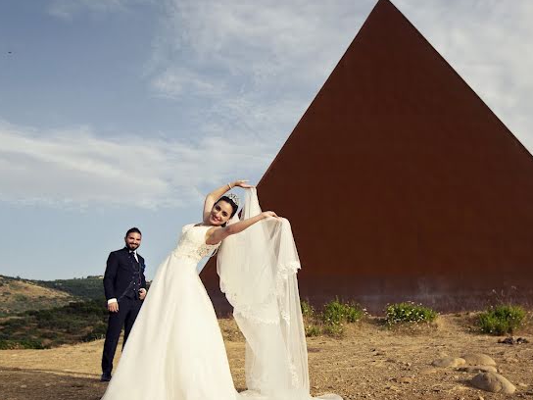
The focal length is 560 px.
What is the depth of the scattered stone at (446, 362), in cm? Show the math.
Edges: (432, 361), (465, 362)
Real size ≈ 34.4 cm
Size in pixels = √((465 − 432)² + (362 − 361)²) = 33 px
Distance = focal length × real size / size in pixels = 560 × 34.4 / 33 = 583.8 cm
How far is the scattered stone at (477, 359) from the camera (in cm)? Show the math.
Edges: (464, 359), (494, 360)
Real size ≈ 31.8 cm
Size in pixels = √((494 − 464)² + (360 − 359)²) = 30 px
Distance = focal length × real size / size in pixels = 560 × 31.8 / 30 = 593.6 cm
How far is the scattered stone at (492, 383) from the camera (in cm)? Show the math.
Edges: (470, 378), (516, 389)
Real size ≈ 40.1 cm
Size in pixels = √((516 − 470)² + (389 − 378)²) = 47 px
Distance = focal length × real size / size in pixels = 560 × 40.1 / 47 = 477.8 cm
